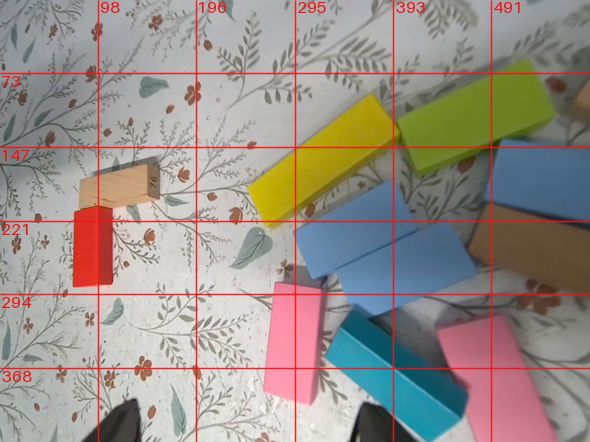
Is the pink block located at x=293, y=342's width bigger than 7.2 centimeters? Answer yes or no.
No.
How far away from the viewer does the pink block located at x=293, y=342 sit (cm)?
18.6 centimeters.
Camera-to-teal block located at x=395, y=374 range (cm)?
15.0 centimeters.
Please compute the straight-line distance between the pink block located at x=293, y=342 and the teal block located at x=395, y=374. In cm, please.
5.5 centimeters.
